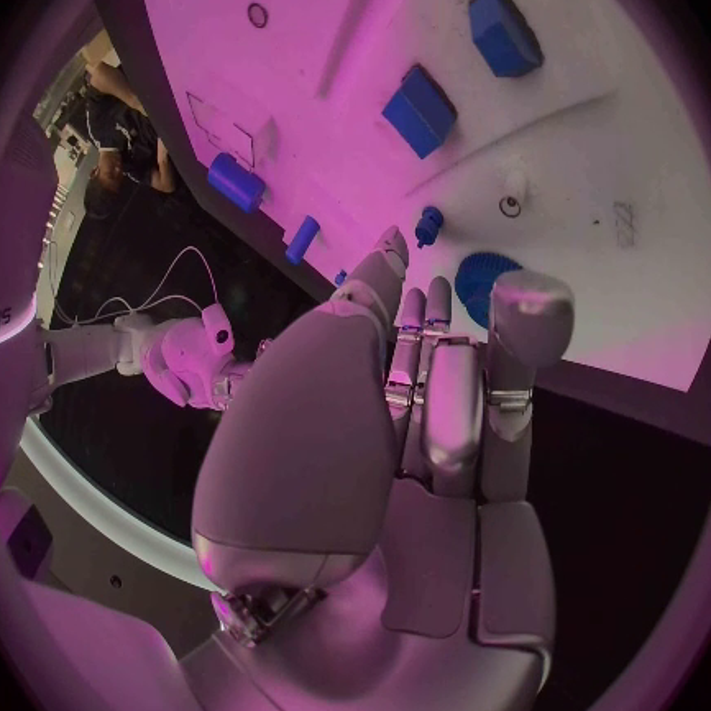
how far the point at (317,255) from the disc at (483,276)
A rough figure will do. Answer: 216 millimeters
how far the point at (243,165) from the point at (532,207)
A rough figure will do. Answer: 217 millimeters
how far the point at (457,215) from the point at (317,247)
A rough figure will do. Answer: 189 millimeters
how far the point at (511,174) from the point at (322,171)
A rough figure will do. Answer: 127 millimeters
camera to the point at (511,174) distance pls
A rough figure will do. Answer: 71 millimeters
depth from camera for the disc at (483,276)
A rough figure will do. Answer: 122 millimeters
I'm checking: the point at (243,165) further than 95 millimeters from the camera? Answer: yes
